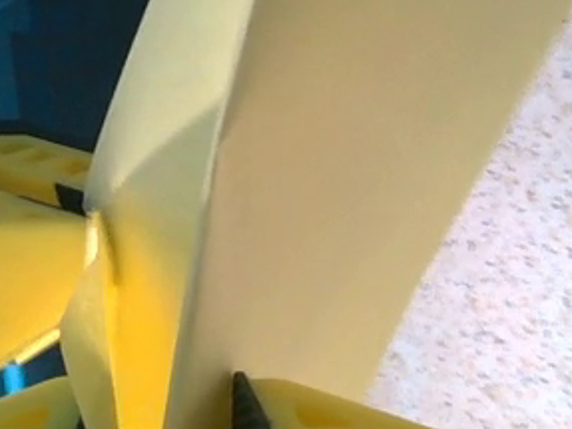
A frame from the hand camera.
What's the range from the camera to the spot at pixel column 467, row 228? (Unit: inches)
Seen from the camera, the spot at pixel column 467, row 228 lies at a depth of 13.1 inches.

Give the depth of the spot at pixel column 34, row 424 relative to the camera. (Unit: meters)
The spot at pixel column 34, row 424 sits 0.077 meters from the camera.

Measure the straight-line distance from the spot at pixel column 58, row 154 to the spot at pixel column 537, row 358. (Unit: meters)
In the real scene, the spot at pixel column 58, row 154 and the spot at pixel column 537, row 358 are separated by 0.201 meters, point to point.

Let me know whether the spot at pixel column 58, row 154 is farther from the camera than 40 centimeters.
No

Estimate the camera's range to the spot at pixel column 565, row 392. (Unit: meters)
The spot at pixel column 565, row 392 appears at a camera distance of 0.294 meters.

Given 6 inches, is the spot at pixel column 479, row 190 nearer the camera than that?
No

